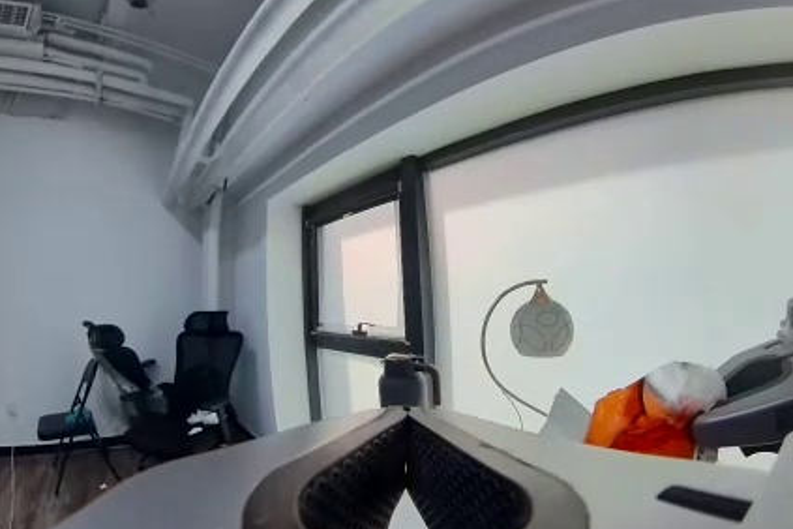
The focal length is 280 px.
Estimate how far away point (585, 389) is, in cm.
87.3
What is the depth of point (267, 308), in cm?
162.1
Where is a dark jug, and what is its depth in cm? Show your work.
Position in the image: (400, 385)
Endpoints: (379, 380), (439, 380)
Size in the image = 439 - 379 = 60 px
Physical size: about 16.4 cm
Distance = focal length * physical size / size in the image = 280 * 16.4 / 60 = 76.5 cm
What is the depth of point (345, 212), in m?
1.590
